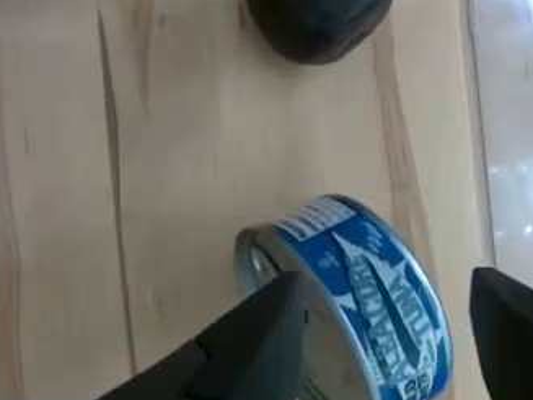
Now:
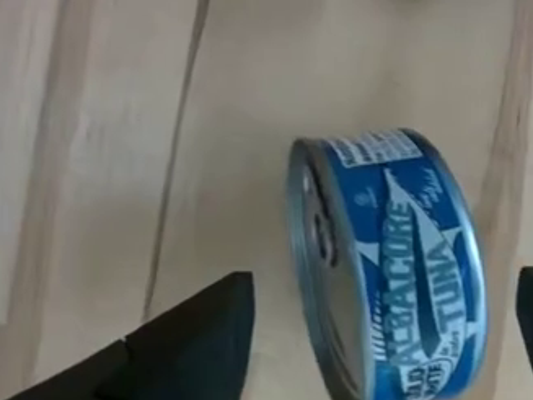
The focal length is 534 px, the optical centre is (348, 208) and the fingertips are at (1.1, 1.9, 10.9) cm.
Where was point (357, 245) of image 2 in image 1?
[336, 300]
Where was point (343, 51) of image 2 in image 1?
[247, 140]
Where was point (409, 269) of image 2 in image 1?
[380, 305]
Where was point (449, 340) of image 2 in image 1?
[425, 349]
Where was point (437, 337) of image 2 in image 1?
[417, 350]
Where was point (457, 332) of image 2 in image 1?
[429, 340]
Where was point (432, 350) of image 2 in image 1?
[416, 361]
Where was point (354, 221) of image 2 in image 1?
[326, 282]
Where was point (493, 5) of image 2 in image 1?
[357, 70]
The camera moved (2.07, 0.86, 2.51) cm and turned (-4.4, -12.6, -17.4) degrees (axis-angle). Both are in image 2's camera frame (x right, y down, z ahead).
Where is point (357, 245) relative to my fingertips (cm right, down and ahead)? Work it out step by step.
Match in image 1: (336, 300)
Lens distortion: small
Corrected for the turn = (336, 300) rotated by (4.4, 12.6, 17.4) degrees = (431, 270)
Shift in x = 431 - 357 = 74 px
Pixels from centre = 431 - 348 = 83 px
Depth = (focal length · move right - pixels from centre · move ahead) / shift = (534 · 2.07 - 83 · 2.51) / 74 = (1105.38 - 208.33) / 74 = 897.05 / 74 = 12.1 cm
Right of the camera = (x - centre x) · depth / focal length = (357 - 348) · 12.1 / 534 = 0.2 cm
Down from the camera = (y - centre y) · depth / focal length = (245 - 208) · 12.1 / 534 = 0.8 cm
From the fingertips = (right, down, depth) - fingertips = (0.2, 0.8, 12.1) - (1.1, 1.9, 10.9) = (-0.9, -1.1, 1.2) cm
Is that point where the fingertips would close? no
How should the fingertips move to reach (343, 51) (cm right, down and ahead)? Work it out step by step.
Match in image 1: (247, 140)
Lens distortion: small
Corrected for the turn = (247, 140) rotated by (4.4, 12.6, 17.4) degrees = (394, 90)
Shift in x = 394 - 343 = 51 px
Pixels from centre = 394 - 348 = 46 px
Depth = (focal length · move right - pixels from centre · move ahead) / shift = (534 · 2.07 - 46 · 2.51) / 51 = (1105.38 - 115.46) / 51 = 989.92 / 51 = 19.4 cm
Right of the camera = (x - centre x) · depth / focal length = (343 - 348) · 19.4 / 534 = -0.2 cm
Down from the camera = (y - centre y) · depth / focal length = (51 - 208) · 19.4 / 534 = -5.7 cm
From the fingertips = (right, down, depth) - fingertips = (-0.2, -5.7, 19.4) - (1.1, 1.9, 10.9) = (-1.3, -7.6, 8.5) cm
Is that point where the fingertips would close? no
